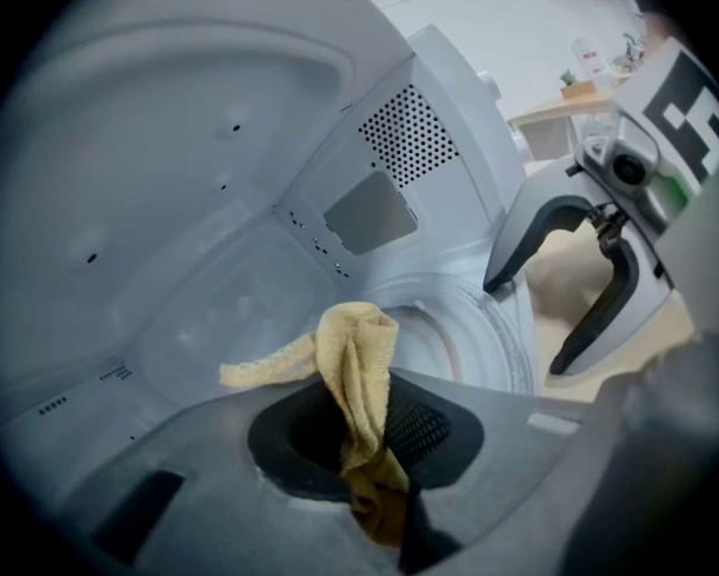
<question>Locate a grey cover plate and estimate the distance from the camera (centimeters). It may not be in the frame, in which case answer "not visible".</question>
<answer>(368,213), 18 centimeters</answer>
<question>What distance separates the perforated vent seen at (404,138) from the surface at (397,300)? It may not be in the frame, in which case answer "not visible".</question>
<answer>15 centimeters.</answer>
